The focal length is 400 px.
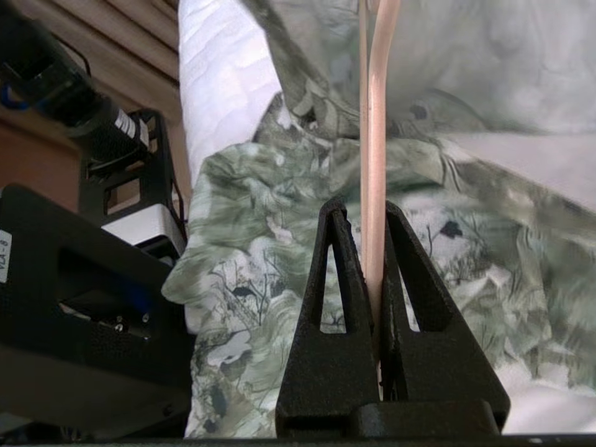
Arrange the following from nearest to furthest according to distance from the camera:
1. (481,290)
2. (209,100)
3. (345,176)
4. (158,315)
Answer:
1. (481,290)
2. (345,176)
3. (158,315)
4. (209,100)

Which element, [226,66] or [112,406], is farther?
[226,66]

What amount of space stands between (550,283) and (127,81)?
1618mm

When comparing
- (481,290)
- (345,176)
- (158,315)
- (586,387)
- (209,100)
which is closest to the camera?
(586,387)

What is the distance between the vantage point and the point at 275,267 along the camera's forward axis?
1.305 ft

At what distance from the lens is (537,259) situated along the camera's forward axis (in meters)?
0.254

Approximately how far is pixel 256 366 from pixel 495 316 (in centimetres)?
20.7

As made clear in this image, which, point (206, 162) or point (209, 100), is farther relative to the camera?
point (209, 100)

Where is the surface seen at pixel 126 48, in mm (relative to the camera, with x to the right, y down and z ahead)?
(-601, -617, 1457)

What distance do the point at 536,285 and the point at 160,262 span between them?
404 mm

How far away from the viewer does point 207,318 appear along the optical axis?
0.449 m

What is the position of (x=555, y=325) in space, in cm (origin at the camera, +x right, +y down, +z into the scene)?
(16.5, 6.6, 24.1)

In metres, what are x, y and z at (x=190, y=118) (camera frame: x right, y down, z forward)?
(-0.170, -0.167, 0.655)

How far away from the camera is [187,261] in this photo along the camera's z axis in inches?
16.86

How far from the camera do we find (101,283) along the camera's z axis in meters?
0.423

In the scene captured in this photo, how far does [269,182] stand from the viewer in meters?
0.444

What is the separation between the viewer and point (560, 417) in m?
0.236

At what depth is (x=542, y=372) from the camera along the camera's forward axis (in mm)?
247

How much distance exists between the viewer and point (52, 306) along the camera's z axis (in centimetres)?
32.1

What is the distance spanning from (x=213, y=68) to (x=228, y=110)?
0.117m

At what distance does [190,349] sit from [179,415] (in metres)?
0.071

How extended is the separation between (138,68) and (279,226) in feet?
4.462

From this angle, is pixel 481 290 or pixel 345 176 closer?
pixel 481 290
